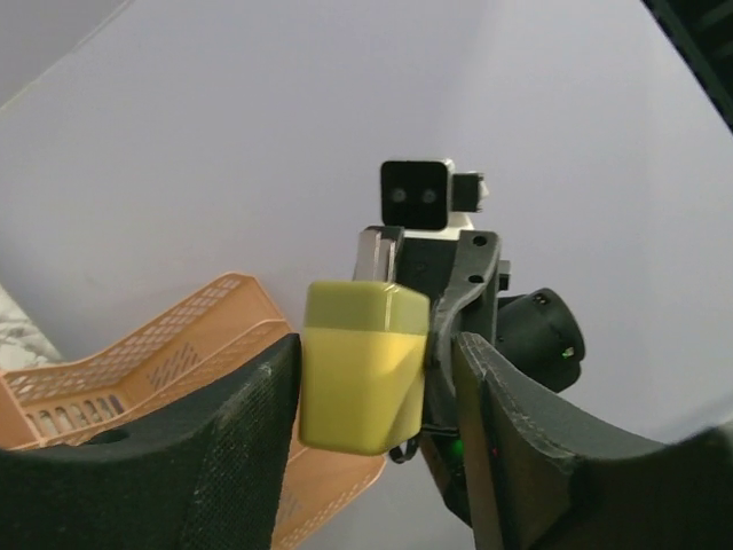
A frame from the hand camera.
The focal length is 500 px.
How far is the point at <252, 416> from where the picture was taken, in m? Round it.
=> 0.10 metres
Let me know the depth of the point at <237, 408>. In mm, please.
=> 91 millimetres
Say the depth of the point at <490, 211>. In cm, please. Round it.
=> 72 centimetres
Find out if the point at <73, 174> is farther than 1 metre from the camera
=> no
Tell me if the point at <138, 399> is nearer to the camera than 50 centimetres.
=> no
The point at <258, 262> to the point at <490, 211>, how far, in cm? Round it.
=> 35 centimetres
